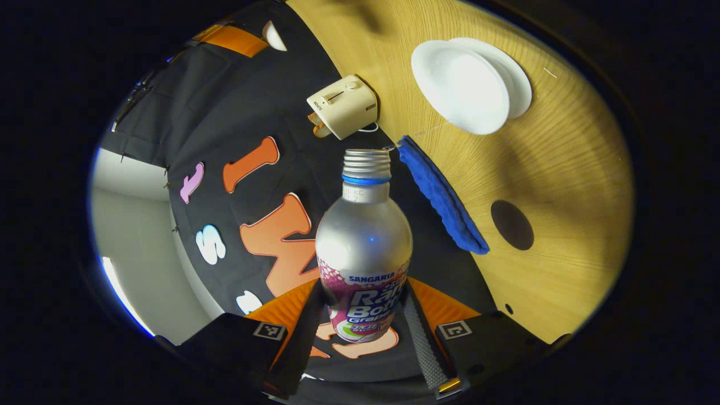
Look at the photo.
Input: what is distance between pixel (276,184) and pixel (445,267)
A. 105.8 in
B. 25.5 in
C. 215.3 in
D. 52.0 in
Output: B
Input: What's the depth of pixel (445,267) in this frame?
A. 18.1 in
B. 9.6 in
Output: A
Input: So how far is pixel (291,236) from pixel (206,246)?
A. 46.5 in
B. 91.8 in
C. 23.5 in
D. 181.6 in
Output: C
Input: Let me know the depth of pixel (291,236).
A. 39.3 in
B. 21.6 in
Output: B
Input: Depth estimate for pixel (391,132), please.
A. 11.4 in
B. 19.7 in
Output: B
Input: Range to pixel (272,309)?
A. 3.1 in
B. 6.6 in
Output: A
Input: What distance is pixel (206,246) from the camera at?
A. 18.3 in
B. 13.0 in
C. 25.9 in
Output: C
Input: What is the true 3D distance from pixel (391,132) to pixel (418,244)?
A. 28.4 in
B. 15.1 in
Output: B
